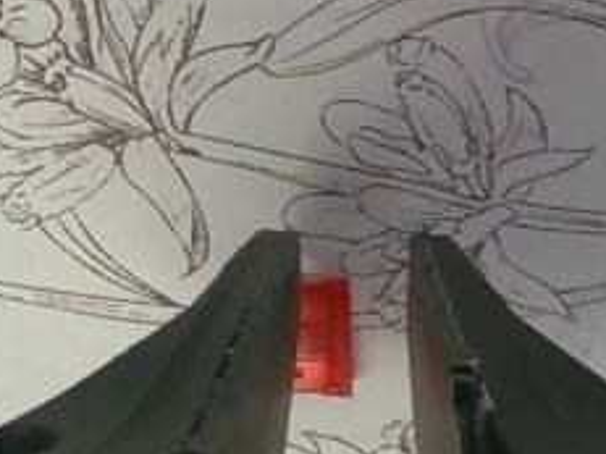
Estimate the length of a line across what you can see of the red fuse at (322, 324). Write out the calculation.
Physical span ≈ 1.9 cm
Edges: (322, 274), (322, 394)
Apparent span = 394 − 274 = 120 px
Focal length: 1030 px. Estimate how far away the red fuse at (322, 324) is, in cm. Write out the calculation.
Distance from the camera = focal length × physical span / apparent span = 1030 × 1.9 / 120 = 16.3 cm
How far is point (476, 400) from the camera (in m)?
0.09
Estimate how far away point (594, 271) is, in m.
0.17
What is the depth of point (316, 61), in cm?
15.2
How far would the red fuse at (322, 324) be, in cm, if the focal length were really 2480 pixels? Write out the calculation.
Distance from the camera = focal length × physical span / apparent span = 2480 × 1.9 / 120 = 39.3 cm
